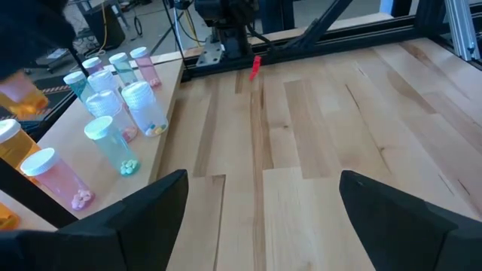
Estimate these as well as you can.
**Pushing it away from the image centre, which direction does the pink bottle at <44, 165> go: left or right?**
left

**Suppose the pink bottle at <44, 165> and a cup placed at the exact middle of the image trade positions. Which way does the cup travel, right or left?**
left

